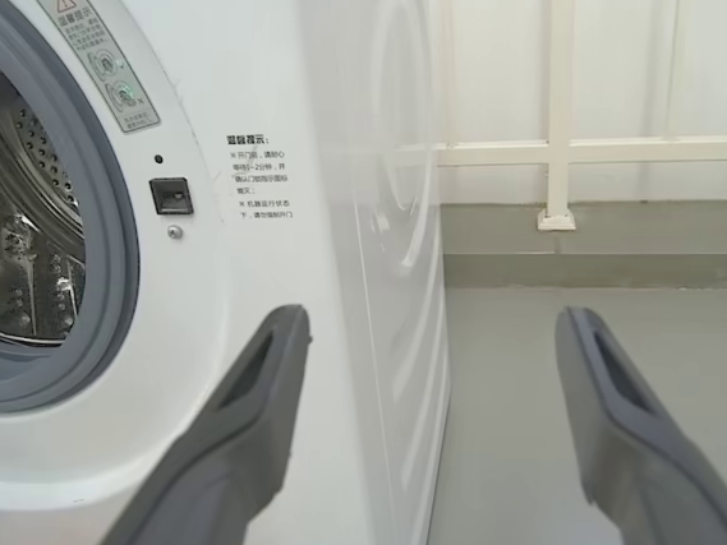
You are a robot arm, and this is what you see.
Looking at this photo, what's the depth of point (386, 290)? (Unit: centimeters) Approximately 47.4 cm.
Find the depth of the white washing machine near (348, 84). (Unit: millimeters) The depth is 373 mm.
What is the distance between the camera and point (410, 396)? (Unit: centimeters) 58.5 cm.
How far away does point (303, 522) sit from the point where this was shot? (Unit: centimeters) 45.0 cm or so.
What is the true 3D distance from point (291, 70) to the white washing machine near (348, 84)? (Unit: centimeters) 6.8 cm
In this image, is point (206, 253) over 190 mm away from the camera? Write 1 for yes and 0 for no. 1
